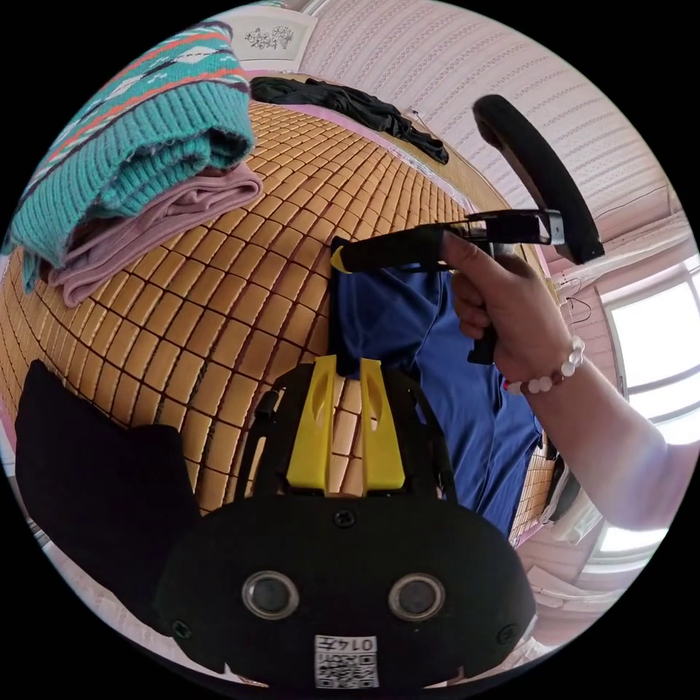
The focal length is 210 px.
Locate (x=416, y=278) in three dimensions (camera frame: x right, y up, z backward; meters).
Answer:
(0.098, 0.120, -0.290)

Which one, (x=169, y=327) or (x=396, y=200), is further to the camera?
(x=396, y=200)

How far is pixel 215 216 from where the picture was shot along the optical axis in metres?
0.18

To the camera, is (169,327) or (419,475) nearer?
(419,475)

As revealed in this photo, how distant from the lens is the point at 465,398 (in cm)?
29.8

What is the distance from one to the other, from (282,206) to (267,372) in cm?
22.1

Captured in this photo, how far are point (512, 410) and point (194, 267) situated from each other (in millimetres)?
595

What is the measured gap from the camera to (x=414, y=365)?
26.1cm

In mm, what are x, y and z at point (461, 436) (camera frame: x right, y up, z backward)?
(170, -123, -281)

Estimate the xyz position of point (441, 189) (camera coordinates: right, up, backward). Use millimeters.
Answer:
(271, 508, -465)

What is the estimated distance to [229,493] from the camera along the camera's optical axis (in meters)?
0.14

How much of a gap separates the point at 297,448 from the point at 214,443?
138 millimetres

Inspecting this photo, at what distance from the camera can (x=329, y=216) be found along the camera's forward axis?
25.3 centimetres

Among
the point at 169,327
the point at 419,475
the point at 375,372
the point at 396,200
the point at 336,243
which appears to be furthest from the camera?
the point at 396,200

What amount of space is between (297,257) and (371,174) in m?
0.30

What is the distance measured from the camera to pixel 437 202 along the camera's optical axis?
42.5 centimetres

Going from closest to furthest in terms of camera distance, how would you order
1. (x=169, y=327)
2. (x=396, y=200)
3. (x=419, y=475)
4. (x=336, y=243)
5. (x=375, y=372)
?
(x=419, y=475), (x=375, y=372), (x=169, y=327), (x=336, y=243), (x=396, y=200)

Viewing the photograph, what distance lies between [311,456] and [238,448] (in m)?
0.14

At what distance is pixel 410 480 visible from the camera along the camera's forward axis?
61 mm

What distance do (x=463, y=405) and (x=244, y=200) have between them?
42.5cm

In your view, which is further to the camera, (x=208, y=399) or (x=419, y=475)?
(x=208, y=399)

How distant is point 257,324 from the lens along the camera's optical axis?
0.19 m

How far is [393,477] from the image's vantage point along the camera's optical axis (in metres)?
0.06
